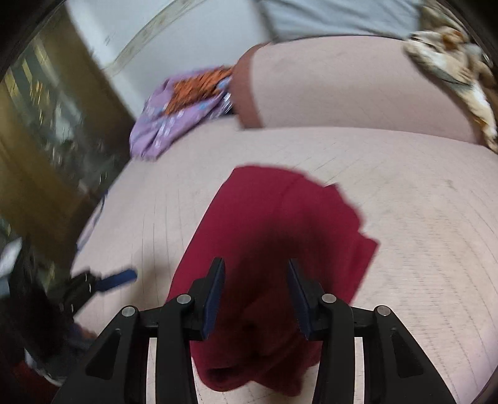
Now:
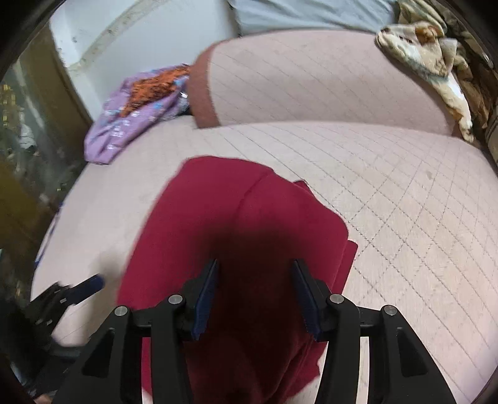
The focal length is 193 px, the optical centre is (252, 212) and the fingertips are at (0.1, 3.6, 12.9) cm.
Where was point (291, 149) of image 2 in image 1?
[329, 153]
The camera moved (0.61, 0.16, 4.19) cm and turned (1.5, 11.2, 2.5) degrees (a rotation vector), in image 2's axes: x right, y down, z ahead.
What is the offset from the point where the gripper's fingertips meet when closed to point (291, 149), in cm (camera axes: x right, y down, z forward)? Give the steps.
Same point in image 1: (329, 153)
Lens distortion: too large to triangulate
Depth ≈ 29.6 cm
Right of the camera ≈ 6.4 cm
Down from the camera ≈ -10.2 cm
Offset = (right, down, depth) - fingertips = (6.4, -10.2, 29.6) - (0.1, 3.6, 12.9) = (6.3, -13.8, 16.7) cm
Between the fingers? no
